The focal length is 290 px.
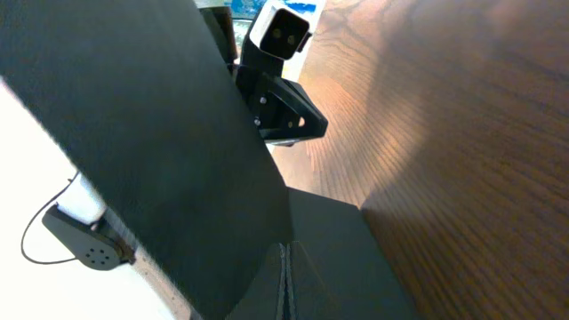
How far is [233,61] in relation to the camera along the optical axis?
1.094 ft

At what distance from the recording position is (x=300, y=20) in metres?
0.262

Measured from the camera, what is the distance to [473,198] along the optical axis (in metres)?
0.167

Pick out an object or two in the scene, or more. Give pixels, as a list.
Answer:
- lid (133, 106)

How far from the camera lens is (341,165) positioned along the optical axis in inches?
14.94

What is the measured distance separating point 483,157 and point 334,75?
38.6cm

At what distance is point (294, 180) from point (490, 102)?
449 millimetres

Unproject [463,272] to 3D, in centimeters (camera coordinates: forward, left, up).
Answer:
(16.0, -10.2, -6.4)

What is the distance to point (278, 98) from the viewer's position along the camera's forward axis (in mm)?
259

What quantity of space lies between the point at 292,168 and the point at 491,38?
500mm

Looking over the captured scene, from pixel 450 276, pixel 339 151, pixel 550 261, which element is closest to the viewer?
pixel 550 261

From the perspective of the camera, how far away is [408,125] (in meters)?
0.252

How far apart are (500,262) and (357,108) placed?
26.2 cm

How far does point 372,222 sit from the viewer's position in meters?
0.268

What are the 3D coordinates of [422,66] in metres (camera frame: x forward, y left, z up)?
(0.255, -0.125, 0.082)

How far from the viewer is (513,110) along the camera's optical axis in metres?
0.157

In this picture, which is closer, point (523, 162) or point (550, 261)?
point (550, 261)

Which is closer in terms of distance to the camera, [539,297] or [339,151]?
[539,297]
